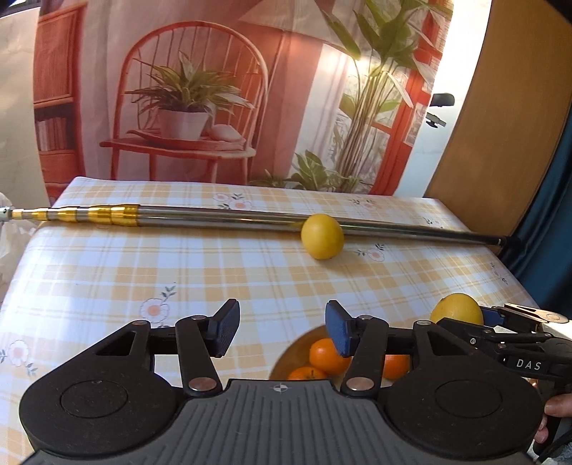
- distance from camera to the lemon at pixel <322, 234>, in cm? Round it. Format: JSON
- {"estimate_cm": 34}
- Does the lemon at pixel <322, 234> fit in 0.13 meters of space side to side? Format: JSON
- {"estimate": true}
